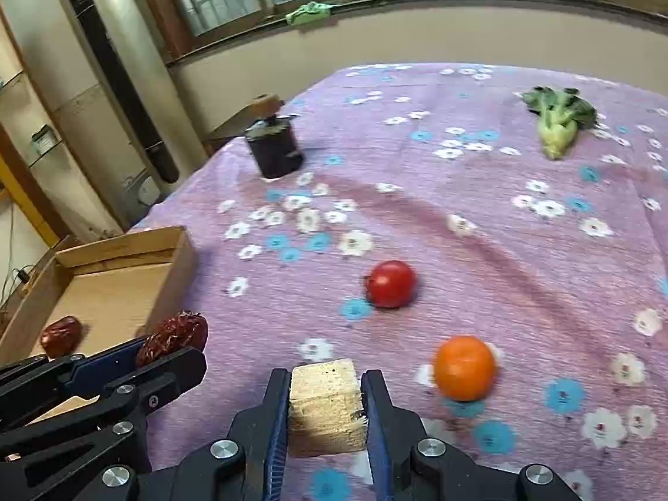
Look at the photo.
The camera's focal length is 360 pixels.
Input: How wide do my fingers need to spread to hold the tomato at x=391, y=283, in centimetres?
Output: 3.3
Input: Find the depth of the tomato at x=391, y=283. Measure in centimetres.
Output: 21.8
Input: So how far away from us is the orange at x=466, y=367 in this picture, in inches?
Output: 6.5
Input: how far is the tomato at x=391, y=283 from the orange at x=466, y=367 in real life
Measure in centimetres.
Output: 7.3
